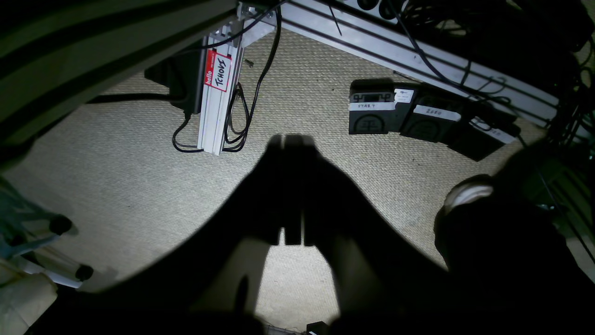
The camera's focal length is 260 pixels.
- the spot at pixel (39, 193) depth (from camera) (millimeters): 951
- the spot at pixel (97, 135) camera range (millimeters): 756
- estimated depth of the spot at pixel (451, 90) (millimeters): 501
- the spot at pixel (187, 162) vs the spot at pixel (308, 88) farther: spot at pixel (187, 162)
